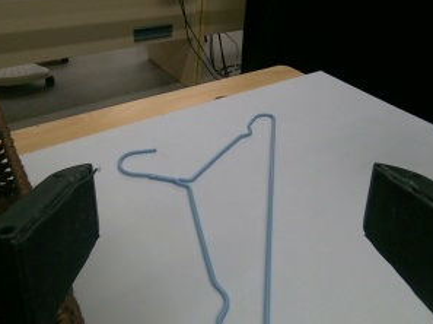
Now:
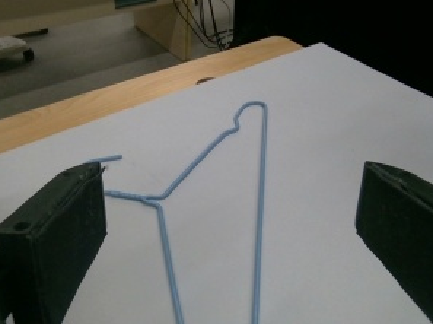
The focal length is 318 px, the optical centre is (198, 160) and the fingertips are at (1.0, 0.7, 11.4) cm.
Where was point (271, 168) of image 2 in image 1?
[280, 164]
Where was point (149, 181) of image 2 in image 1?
[179, 168]
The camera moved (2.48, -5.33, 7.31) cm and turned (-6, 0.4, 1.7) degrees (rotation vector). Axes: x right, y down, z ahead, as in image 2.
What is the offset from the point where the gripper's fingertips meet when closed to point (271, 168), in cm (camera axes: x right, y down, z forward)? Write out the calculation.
Match in image 1: (280, 164)
Lens distortion: small
With the camera's turn undone = (280, 164) rotated by (6, -0.4, -1.7) degrees = (278, 128)
Disparity in y = 128 − 168 = -40 px
Pixels from centre = 128 − 160 = -32 px
Depth = (focal length × move down − pixels from centre × move ahead) ÷ disparity = (318 × (-5.33) − (-32) × 7.31) ÷ (-40) = (-1694.94 − (-233.92)) ÷ (-40) = -1461.02 ÷ (-40) = 36.5 cm
Right of the camera = (x − centre x) × depth ÷ focal length = (271 − 198) × 36.5 ÷ 318 = 8.4 cm
Down from the camera = (y − centre y) × depth ÷ focal length = (168 − 160) × 36.5 ÷ 318 = 0.9 cm
Offset = (right, down, depth) − fingertips = (8.4, 0.9, 36.5) − (1.0, 0.7, 11.4) = (7.4, 0.2, 25.1) cm
Would closing now pinch that exact spot? no
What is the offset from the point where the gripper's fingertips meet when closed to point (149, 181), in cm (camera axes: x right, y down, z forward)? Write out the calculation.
Match in image 1: (179, 168)
Lens distortion: small
With the camera's turn undone = (179, 168) rotated by (6, -0.4, -1.7) degrees = (176, 135)
Disparity in y = 135 − 181 = -46 px
Pixels from centre = 135 − 160 = -25 px
Depth = (focal length × move down − pixels from centre × move ahead) ÷ disparity = (318 × (-5.33) − (-25) × 7.31) ÷ (-46) = (-1694.94 − (-182.75)) ÷ (-46) = -1512.19 ÷ (-46) = 32.9 cm
Right of the camera = (x − centre x) × depth ÷ focal length = (149 − 198) × 32.9 ÷ 318 = -5.1 cm
Down from the camera = (y − centre y) × depth ÷ focal length = (181 − 160) × 32.9 ÷ 318 = 2.2 cm
Offset = (right, down, depth) − fingertips = (-5.1, 2.2, 32.9) − (1.0, 0.7, 11.4) = (-6.1, 1.5, 21.5) cm
Would closing now pinch that exact spot? no
